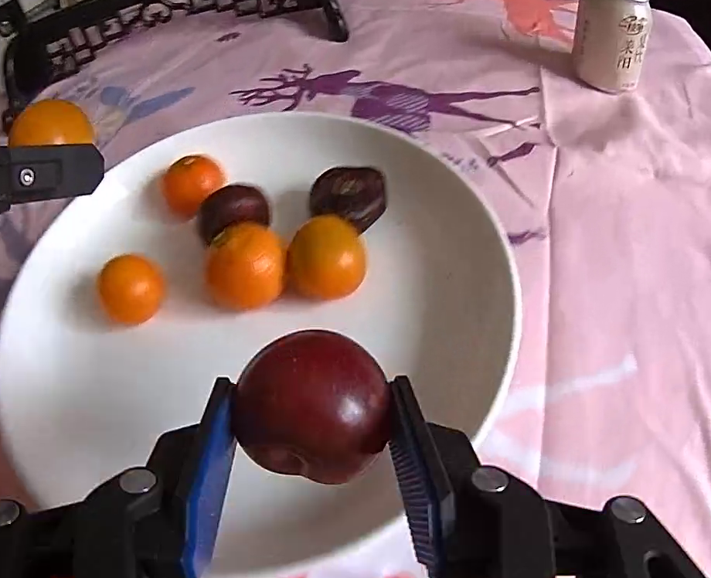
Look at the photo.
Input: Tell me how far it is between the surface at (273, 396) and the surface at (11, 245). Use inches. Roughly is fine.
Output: 12 inches.
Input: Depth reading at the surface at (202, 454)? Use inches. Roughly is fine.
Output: 3 inches.
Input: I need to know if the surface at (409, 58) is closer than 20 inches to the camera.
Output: Yes.
